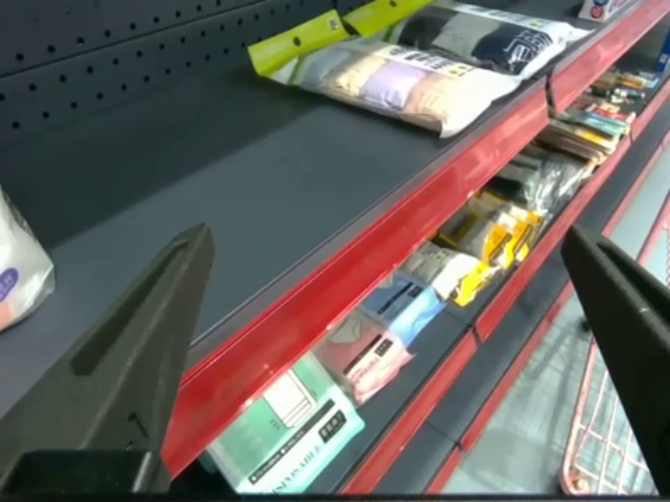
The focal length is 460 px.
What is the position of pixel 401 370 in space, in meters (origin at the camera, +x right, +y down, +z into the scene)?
(0.103, 0.186, 0.698)

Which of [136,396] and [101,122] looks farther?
[101,122]

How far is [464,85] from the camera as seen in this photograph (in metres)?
0.386

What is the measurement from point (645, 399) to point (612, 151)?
1.179 m

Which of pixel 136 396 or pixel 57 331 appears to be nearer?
pixel 136 396

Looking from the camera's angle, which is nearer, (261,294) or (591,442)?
(261,294)

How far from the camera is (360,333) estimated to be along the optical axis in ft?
2.304

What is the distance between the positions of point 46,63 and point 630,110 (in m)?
1.338

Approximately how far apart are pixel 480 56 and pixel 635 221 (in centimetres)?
162.5

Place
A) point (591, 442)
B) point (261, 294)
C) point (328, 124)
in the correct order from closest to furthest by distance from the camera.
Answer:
point (261, 294)
point (328, 124)
point (591, 442)

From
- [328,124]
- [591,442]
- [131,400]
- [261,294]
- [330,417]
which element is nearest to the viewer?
[131,400]

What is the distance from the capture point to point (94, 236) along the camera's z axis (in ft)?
1.037

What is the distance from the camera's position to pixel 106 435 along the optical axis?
74 mm

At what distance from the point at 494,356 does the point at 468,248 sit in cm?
43.3

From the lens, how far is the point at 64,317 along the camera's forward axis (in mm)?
264

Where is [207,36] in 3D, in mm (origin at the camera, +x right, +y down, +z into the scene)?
(-141, -237, 514)

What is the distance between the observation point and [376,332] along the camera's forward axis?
0.702 m

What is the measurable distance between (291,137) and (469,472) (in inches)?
38.32

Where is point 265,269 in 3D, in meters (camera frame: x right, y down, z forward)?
(-0.040, 0.012, 0.271)

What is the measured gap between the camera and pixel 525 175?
947 millimetres

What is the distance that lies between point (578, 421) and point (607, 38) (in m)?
0.832

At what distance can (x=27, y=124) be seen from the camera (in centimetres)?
41.3

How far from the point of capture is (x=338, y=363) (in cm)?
66.8
